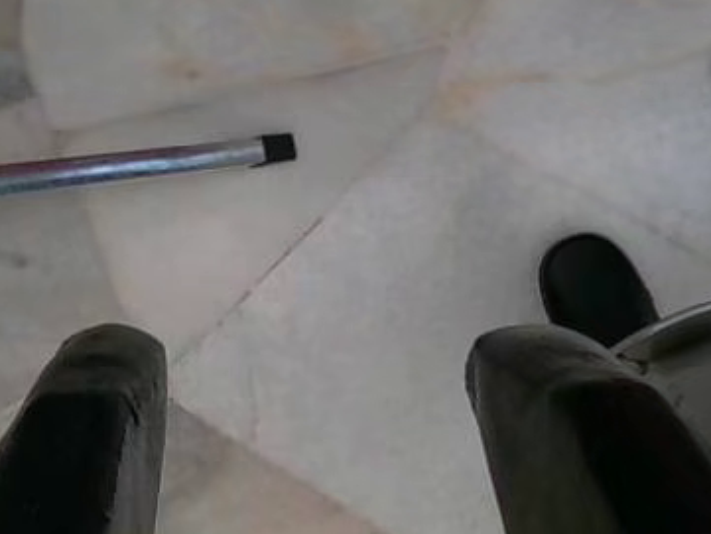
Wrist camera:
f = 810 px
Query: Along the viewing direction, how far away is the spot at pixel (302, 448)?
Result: approximately 67.0 cm
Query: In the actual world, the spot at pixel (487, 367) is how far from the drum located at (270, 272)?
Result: This photo doesn't show any drum.
